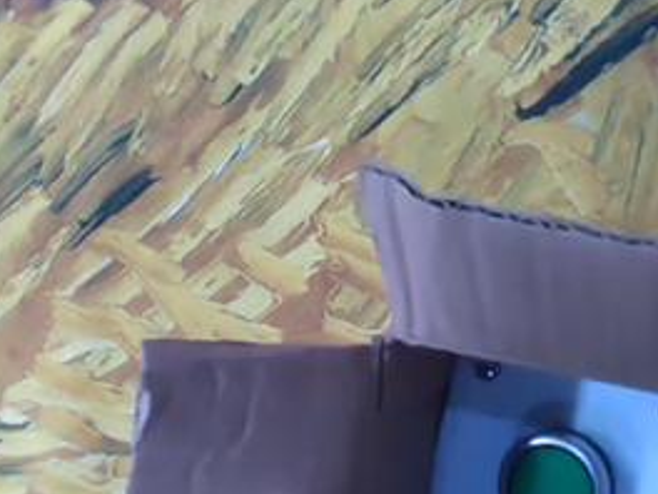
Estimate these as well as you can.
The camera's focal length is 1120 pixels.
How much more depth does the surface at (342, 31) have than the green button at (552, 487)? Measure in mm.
119
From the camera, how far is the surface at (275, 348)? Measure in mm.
264
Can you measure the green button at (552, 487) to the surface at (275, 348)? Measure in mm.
92
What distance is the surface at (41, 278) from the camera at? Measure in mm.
474
